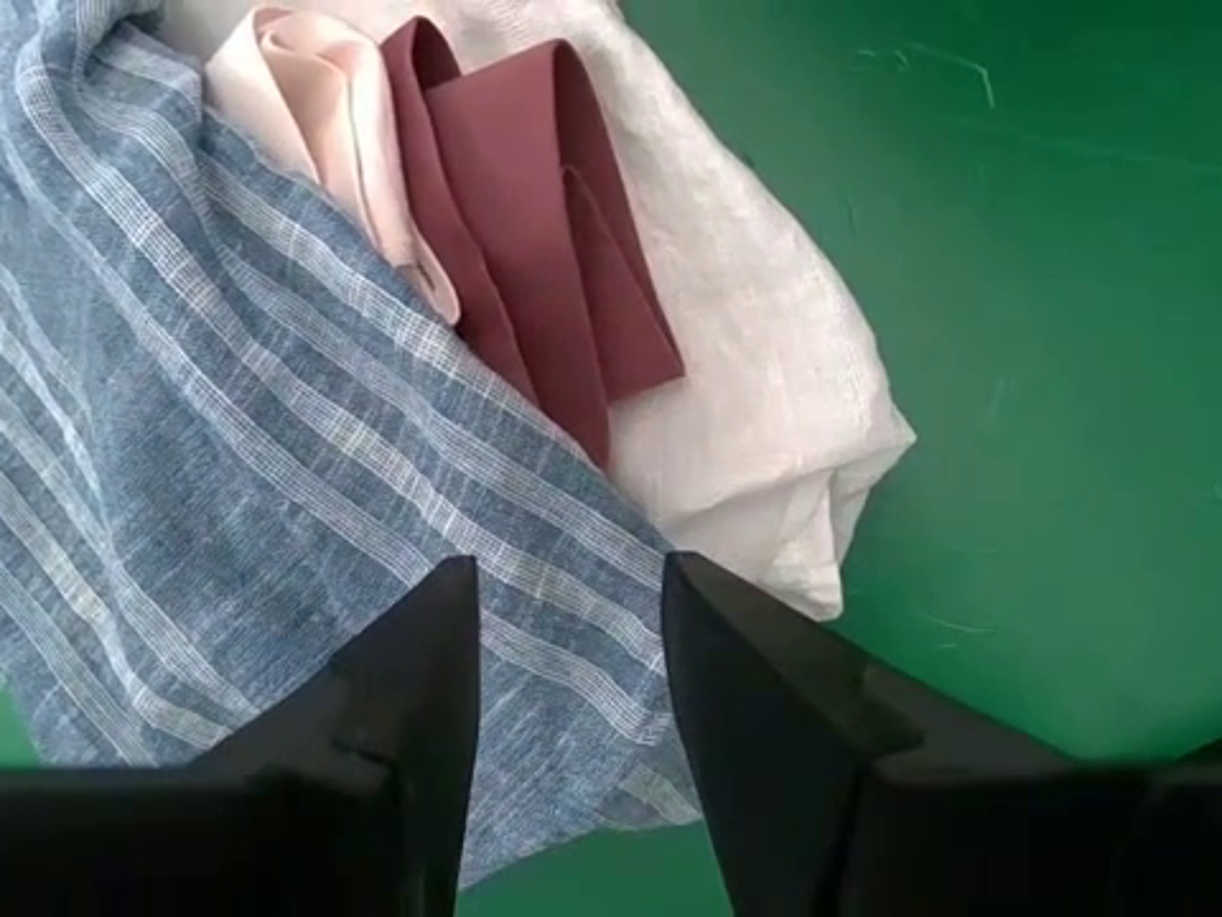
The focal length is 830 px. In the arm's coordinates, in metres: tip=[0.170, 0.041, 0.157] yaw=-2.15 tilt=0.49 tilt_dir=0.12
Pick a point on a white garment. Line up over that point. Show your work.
White garment: pixel (757, 447)
Going straight down, the gripper lands at: (675, 537)
Error right in the image ≈ 0.021 m
Error up in the image ≈ 0.023 m
Image right, in the arm's axes = (cos(yaw), sin(yaw)) = (cos(-2.15), sin(-2.15)) = (-0.547, -0.837)
Image up, in the arm's axes = (-sin(yaw), cos(yaw)) = (0.837, -0.547)
Move = error right × image right + error up × image up = 0.021 × (-0.547, -0.837) + 0.023 × (0.837, -0.547) = (0.008, -0.030) m
New position = tip + move = (0.170, 0.041) + (0.008, -0.030) = (0.178, 0.011) m
Distance to move = √(0.008² + (-0.030)²) = 0.031 m
Lined up before moving (within 0.02 m)? 0.031 ≥ 0.02, so no
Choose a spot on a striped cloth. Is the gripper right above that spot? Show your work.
Striped cloth: pixel (225, 436)
Going straight down, the gripper lands at: (675, 537)
Error right in the image ≈ -0.096 m
Error up in the image ≈ 0.024 m
Image right, in the arm's axes = (cos(yaw), sin(yaw)) = (cos(-2.15), sin(-2.15)) = (-0.547, -0.837)
Image up, in the arm's axes = (-sin(yaw), cos(yaw)) = (0.837, -0.547)
Move = error right × image right + error up × image up = -0.096 × (-0.547, -0.837) + 0.024 × (0.837, -0.547) = (0.073, 0.067) m
New position = tip + move = (0.170, 0.041) + (0.073, 0.067) = (0.243, 0.108) m
Distance to move = √(0.073² + 0.067²) = 0.099 m
Lined up (within 0.02 m)? 0.099 ≥ 0.02, so no
